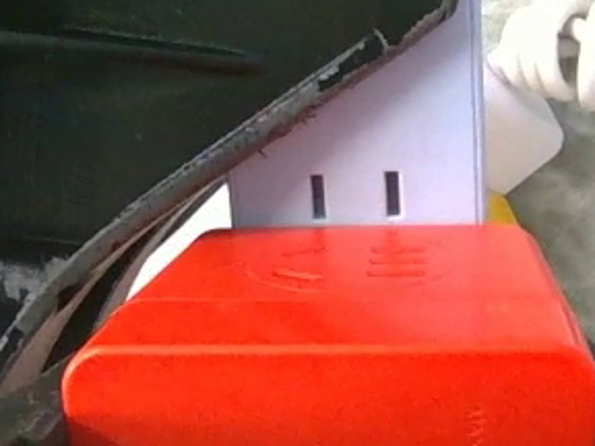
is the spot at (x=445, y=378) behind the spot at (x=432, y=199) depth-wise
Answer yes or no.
No.
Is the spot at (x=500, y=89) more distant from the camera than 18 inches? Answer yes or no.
No.
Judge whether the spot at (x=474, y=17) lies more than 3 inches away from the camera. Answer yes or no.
Yes.
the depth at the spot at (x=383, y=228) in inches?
6.0
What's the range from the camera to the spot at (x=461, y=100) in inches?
5.8
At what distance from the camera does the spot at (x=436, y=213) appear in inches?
6.0
